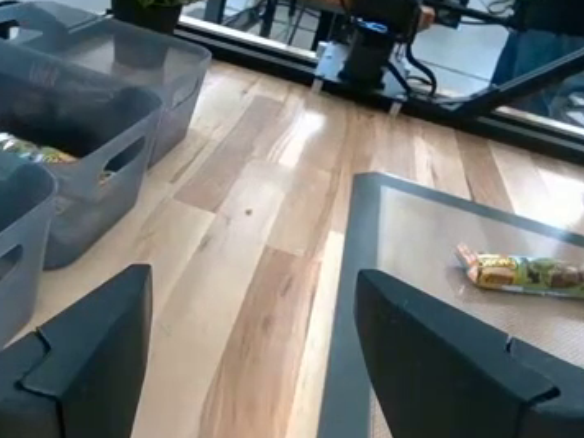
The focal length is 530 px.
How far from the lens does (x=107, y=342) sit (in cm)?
6.9

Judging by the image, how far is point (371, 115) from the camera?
0.70m

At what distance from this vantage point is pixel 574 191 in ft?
2.12

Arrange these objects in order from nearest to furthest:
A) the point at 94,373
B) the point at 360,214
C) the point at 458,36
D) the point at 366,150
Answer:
the point at 94,373
the point at 360,214
the point at 366,150
the point at 458,36

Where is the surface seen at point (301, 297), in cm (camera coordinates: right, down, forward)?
(0.5, 5.2, 35.6)

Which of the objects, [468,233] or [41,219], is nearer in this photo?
[41,219]

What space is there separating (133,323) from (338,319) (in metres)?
0.28

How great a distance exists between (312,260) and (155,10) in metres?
0.37

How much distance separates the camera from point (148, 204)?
0.40 m

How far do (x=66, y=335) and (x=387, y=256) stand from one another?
0.37 m

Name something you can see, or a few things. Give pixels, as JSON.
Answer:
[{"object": "bar", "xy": [18, 148]}]

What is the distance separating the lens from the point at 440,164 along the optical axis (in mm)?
614

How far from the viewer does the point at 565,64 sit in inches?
27.20

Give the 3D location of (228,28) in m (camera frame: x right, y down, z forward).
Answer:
(-0.094, -0.279, 0.765)

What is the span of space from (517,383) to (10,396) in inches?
2.34

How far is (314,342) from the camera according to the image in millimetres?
326

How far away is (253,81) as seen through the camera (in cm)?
69.8

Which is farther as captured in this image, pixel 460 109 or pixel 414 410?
pixel 460 109
